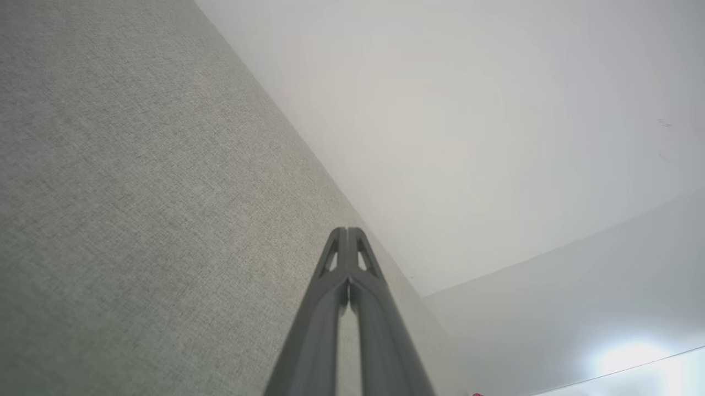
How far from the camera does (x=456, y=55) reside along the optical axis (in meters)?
0.491

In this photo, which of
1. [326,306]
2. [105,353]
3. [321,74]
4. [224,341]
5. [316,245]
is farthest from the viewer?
[321,74]

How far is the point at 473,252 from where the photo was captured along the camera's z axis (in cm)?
75.2

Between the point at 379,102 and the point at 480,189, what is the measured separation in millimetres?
320

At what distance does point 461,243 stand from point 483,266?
0.403 ft

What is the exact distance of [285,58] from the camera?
0.520 meters

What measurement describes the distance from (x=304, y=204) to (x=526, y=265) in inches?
29.74

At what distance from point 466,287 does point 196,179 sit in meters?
0.856

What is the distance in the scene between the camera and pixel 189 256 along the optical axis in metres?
0.180

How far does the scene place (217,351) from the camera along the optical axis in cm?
16.7

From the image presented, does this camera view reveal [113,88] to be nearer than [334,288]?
No

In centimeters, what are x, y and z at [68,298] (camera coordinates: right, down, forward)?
(-13.8, 5.5, 12.3)

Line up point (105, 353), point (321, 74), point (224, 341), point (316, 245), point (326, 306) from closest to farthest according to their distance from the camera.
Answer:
point (326, 306) → point (105, 353) → point (224, 341) → point (316, 245) → point (321, 74)

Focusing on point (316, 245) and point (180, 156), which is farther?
point (316, 245)

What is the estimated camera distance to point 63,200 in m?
0.138

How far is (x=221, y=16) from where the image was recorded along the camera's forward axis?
48.7 cm

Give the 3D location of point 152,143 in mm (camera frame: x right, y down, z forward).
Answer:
(-149, -33, 198)

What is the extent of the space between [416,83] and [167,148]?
0.455 metres

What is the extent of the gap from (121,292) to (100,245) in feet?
0.093

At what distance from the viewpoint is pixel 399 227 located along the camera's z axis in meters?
0.720

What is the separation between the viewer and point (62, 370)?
0.111 metres

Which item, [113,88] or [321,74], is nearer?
[113,88]

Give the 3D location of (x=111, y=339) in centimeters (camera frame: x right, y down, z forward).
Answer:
(-12.2, 7.8, 13.0)
